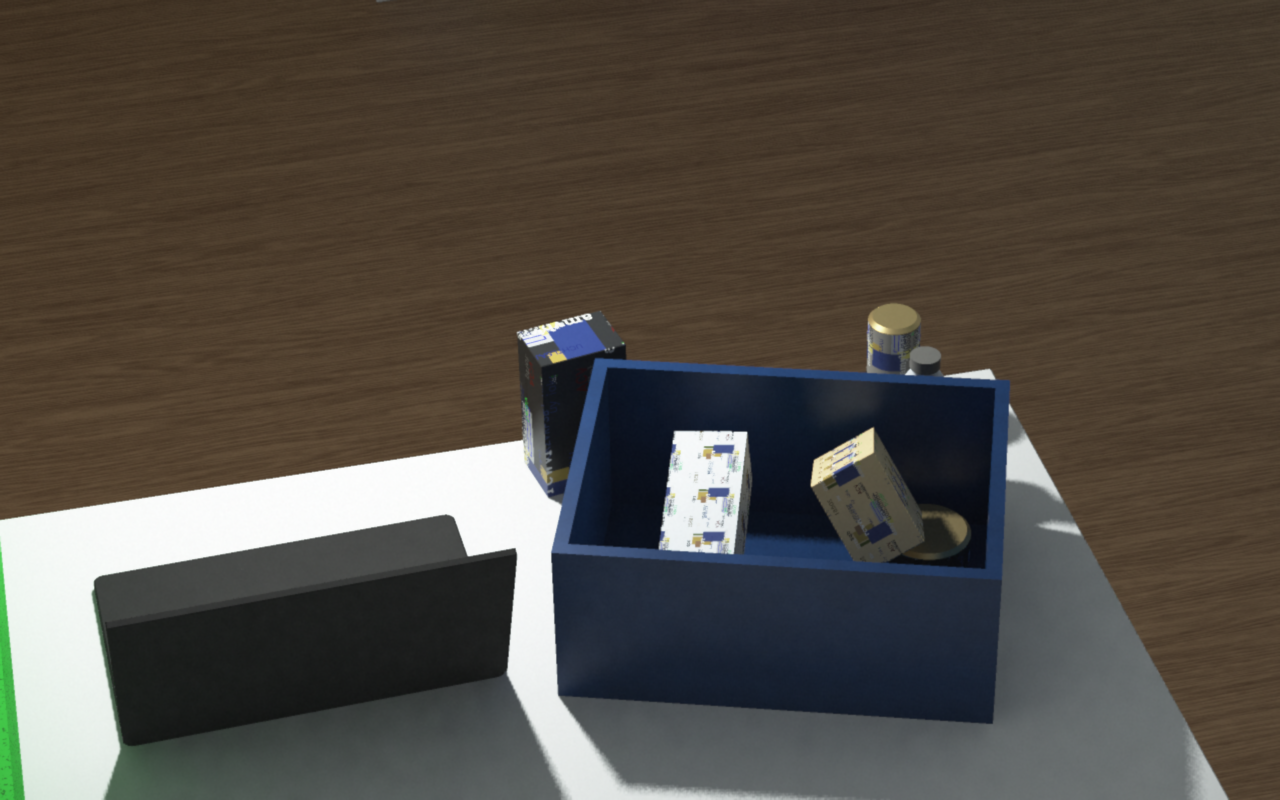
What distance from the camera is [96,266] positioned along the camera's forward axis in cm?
493.3

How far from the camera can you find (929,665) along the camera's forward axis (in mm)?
2754

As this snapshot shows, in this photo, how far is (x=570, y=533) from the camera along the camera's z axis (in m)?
2.75

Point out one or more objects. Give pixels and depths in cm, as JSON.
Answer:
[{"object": "laptop", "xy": [303, 627], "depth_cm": 267.7}]

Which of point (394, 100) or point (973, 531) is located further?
point (394, 100)

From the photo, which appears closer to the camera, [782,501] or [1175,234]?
[782,501]

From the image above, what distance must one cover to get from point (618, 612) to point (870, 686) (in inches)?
9.40

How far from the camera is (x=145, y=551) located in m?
3.02

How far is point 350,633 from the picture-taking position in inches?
106.63

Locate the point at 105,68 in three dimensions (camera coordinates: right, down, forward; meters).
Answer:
(-0.950, -0.589, 5.447)

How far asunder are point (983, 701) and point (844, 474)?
0.789 feet

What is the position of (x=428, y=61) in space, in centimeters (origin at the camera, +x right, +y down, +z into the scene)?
(-37.6, -60.1, 544.3)

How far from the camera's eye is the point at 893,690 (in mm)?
2777

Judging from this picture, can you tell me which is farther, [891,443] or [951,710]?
[891,443]

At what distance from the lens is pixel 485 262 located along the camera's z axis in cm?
491.8

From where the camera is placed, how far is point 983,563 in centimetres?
296.8

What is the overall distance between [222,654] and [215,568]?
30.0 cm

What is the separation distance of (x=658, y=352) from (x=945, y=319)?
45.3 cm
